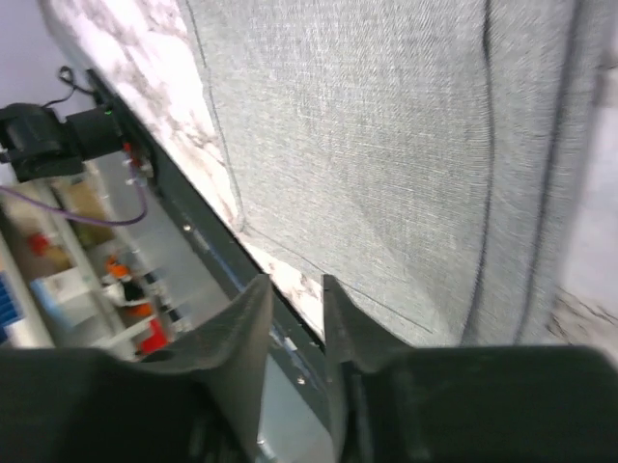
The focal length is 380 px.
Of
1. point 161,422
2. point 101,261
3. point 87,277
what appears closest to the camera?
point 161,422

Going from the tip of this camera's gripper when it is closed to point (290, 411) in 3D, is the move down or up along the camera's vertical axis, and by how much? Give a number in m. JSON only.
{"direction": "down", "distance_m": 0.223}

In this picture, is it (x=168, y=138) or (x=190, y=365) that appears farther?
(x=168, y=138)

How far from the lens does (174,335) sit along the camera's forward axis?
3.185 feet

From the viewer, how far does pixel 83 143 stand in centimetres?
48.9

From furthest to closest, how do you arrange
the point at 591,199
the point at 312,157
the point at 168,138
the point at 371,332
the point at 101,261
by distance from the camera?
the point at 101,261 > the point at 168,138 > the point at 312,157 > the point at 591,199 > the point at 371,332

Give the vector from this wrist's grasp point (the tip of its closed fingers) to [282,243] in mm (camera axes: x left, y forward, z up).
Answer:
(18, 163, 11)

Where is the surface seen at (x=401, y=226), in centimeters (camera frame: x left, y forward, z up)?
(-4.7, 19.7, 0.4)

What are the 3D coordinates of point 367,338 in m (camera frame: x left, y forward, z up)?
(-0.012, 0.085, -0.023)

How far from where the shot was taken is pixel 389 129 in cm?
17.5

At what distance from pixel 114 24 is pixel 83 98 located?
32.1 cm

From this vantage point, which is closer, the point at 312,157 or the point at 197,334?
the point at 197,334

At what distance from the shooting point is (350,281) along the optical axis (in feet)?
0.851

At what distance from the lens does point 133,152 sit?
0.527 meters

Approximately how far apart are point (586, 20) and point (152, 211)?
0.634 m

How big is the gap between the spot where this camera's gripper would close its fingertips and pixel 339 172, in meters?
0.090

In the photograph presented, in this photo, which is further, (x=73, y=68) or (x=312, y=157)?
(x=73, y=68)

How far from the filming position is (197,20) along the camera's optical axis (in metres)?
0.261

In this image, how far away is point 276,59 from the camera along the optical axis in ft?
0.706

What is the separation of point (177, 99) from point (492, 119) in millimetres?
301

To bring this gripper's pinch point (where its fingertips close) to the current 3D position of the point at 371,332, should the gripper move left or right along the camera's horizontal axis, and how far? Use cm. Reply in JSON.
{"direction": "right", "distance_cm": 2.0}

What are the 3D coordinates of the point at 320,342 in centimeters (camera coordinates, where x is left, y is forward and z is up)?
(-0.8, 34.6, -10.0)

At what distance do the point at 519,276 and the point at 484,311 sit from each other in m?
0.030

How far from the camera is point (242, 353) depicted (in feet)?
0.289

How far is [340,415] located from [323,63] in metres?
0.168

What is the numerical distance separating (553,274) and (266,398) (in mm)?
525

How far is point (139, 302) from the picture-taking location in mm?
2108
